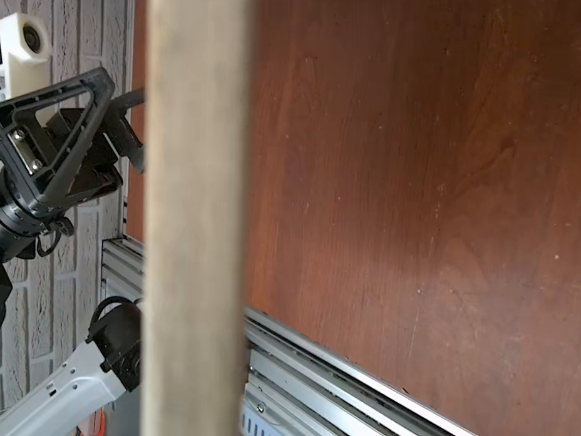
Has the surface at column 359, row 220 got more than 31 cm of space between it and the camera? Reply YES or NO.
YES

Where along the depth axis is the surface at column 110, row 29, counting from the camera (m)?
approximately 0.714 m

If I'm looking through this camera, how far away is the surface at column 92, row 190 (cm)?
approximately 32.8 cm

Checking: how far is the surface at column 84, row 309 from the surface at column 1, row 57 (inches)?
approximately 23.8 in

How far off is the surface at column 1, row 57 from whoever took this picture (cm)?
approximately 27.9 cm

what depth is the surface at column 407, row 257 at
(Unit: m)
approximately 0.390 m

